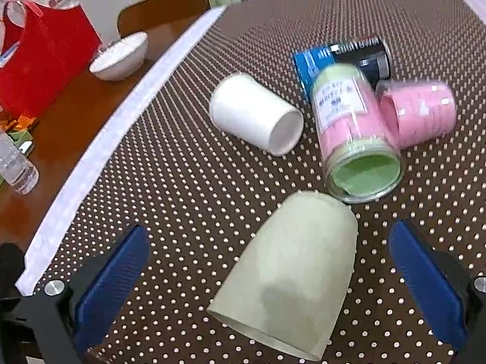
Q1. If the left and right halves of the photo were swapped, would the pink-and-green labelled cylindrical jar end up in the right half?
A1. no

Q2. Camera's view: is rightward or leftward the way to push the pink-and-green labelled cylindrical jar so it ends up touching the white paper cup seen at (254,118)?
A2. leftward

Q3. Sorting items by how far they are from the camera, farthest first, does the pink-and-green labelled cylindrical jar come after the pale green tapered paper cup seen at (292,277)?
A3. no

